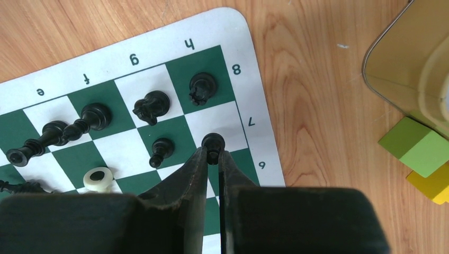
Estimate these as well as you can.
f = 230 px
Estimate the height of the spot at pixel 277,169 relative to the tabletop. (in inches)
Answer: 0.0 inches
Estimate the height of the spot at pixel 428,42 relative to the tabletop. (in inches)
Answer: 1.6 inches
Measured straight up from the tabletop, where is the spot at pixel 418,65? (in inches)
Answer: 1.7 inches
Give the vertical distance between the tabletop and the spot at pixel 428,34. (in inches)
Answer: 1.4 inches
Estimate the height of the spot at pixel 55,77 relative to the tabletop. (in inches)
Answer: 0.0 inches
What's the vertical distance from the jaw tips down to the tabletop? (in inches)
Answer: 0.8 inches
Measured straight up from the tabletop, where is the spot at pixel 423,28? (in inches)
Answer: 1.2 inches
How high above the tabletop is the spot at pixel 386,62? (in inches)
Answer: 0.8 inches
